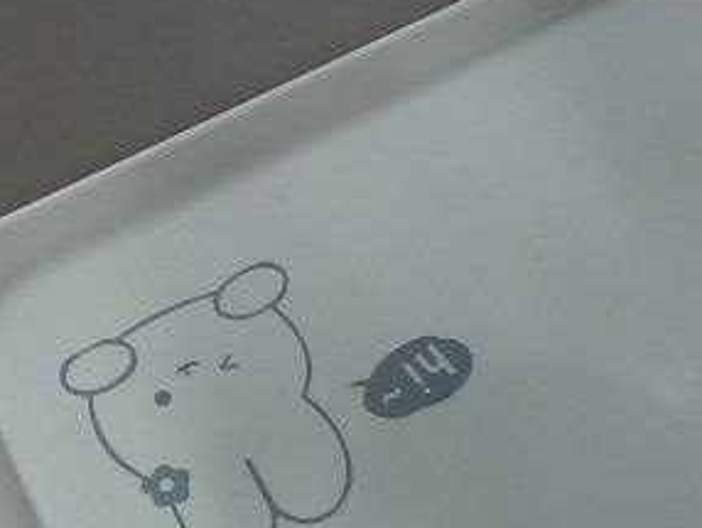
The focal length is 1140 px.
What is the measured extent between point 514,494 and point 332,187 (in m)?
0.088

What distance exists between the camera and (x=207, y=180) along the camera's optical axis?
28.9cm

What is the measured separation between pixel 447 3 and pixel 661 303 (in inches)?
3.97

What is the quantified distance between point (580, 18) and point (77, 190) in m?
0.143

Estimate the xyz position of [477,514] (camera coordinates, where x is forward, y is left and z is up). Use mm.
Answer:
(261, -28, -56)

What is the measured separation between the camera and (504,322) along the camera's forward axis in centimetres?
28.0

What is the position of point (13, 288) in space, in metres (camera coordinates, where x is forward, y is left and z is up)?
(0.273, 0.082, -0.006)

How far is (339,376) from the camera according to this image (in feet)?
0.891

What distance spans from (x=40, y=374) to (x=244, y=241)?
0.060 m

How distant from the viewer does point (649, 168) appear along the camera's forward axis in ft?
0.984

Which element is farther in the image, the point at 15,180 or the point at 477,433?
the point at 15,180

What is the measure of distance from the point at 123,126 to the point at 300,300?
0.068m

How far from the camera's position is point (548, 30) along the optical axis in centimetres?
31.5

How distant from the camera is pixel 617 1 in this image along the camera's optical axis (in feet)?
1.051

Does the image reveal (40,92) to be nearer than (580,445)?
No

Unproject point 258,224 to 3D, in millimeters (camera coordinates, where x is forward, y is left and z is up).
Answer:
(286, 23, 10)

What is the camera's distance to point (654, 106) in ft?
1.010

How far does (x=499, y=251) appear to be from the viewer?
11.33 inches

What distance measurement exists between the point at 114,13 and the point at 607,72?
13.4cm

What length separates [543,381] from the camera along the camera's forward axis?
0.275 m
